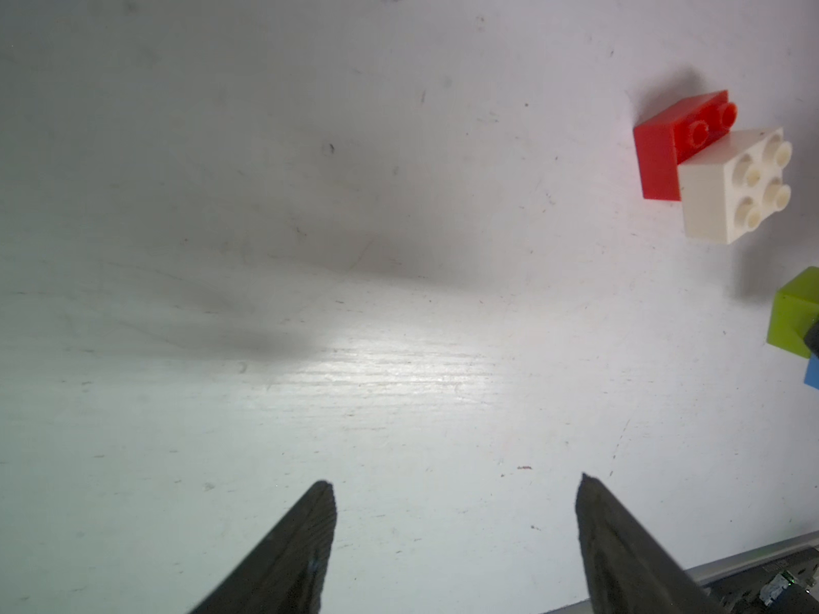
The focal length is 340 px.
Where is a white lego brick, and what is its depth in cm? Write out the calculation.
Location: (735, 190)
Edges: (732, 131), (742, 234)
Apparent size = √((742 - 732)² + (234 - 131)²) = 103 px
Physical size ≈ 4.0 cm
Depth = focal length × physical size / apparent size = 340 × 4.0 / 103 = 13.2 cm
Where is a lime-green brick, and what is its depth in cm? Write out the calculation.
Location: (796, 310)
Edges: (785, 350), (809, 267)
Apparent size = √((809 - 785)² + (350 - 267)²) = 86 px
Physical size ≈ 4.7 cm
Depth = focal length × physical size / apparent size = 340 × 4.7 / 86 = 18.6 cm
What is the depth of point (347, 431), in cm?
14.4
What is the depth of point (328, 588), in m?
0.164
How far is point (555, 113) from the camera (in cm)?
13.5
